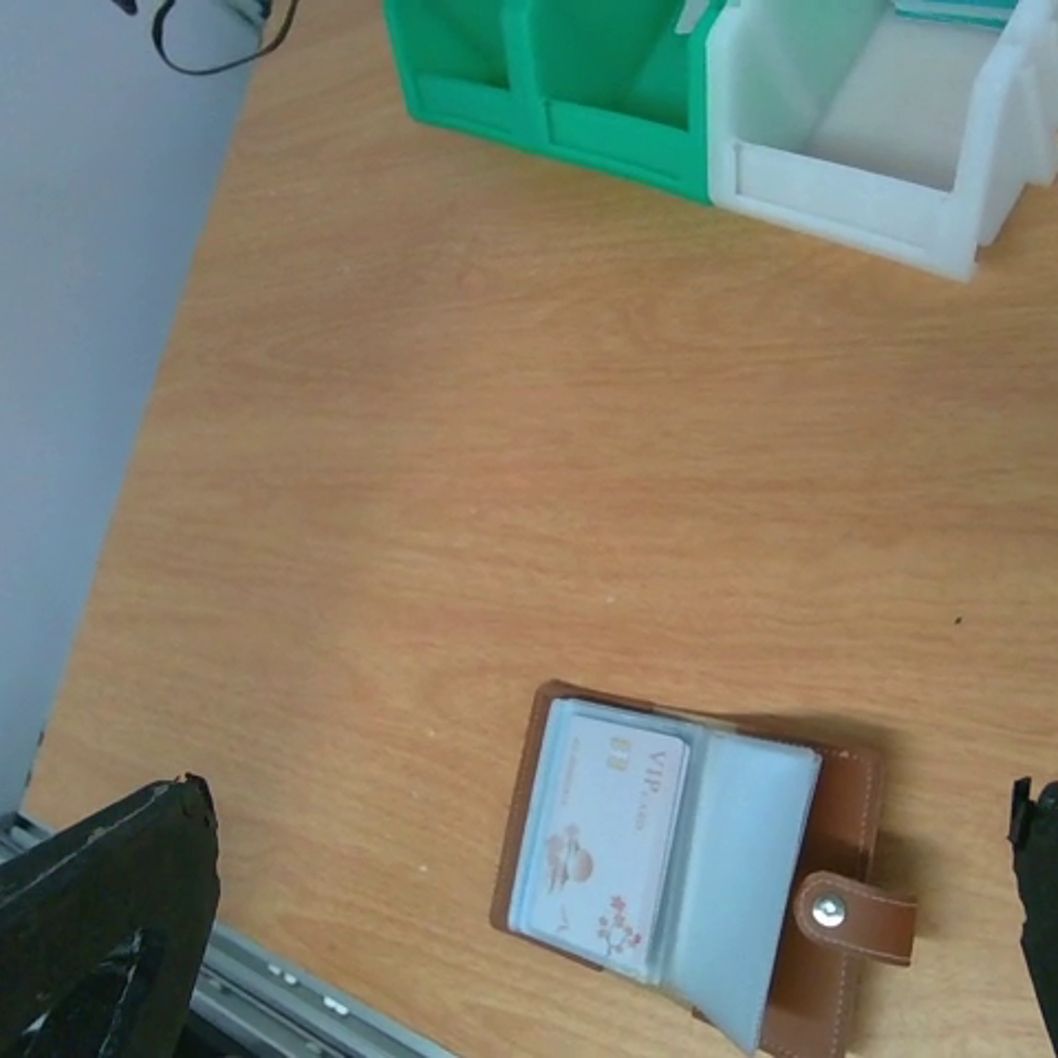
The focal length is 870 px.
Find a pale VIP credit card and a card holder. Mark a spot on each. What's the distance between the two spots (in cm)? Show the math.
Pale VIP credit card: at (600, 849), depth ≈ 34.0 cm
Card holder: at (772, 915), depth ≈ 27.2 cm
Gap in the image plane ≈ 5.5 cm
Depth gap = 34.0 - 27.2 = 6.8 cm
Straight-line distance = √(gap in the image plane² + depth gap²) = √(5.5² + 6.8²) = 8.7 cm
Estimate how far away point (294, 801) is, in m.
0.455
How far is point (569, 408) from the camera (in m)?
0.424
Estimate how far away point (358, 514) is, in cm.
48.8
